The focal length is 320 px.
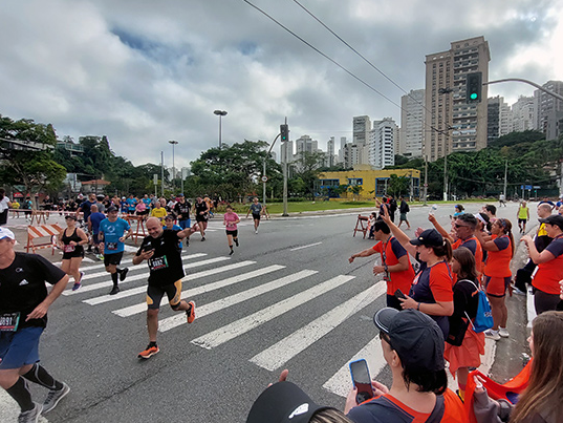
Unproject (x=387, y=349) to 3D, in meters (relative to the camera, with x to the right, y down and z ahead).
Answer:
(0.50, 0.64, 1.44)

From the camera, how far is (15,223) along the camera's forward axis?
2243 centimetres

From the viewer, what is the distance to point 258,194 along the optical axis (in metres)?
46.6

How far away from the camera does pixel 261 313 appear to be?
224 inches

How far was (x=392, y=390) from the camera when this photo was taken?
4.63 ft

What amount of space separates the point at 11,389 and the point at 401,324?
11.4ft

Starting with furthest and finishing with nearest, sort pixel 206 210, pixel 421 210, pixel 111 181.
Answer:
pixel 111 181 → pixel 421 210 → pixel 206 210

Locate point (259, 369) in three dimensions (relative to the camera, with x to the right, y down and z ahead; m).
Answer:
(-0.25, 1.91, 3.87)

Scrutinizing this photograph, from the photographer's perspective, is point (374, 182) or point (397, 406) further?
point (374, 182)

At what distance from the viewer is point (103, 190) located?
6498 cm

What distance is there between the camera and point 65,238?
23.1 ft

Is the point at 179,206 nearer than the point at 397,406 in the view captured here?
No

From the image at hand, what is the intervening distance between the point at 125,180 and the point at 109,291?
72.4m

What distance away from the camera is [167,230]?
479 cm

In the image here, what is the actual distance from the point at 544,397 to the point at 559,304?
9.87 ft

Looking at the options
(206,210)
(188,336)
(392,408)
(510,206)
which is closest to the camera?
(392,408)

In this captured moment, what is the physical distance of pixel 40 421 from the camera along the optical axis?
3.11m

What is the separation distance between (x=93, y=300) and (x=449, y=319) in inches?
256

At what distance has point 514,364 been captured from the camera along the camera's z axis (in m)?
3.71

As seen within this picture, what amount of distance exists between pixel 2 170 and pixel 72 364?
1554 inches

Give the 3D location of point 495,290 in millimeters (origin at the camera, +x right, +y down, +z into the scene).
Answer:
(3032, 1112, 4283)

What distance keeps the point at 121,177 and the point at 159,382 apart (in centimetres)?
8623
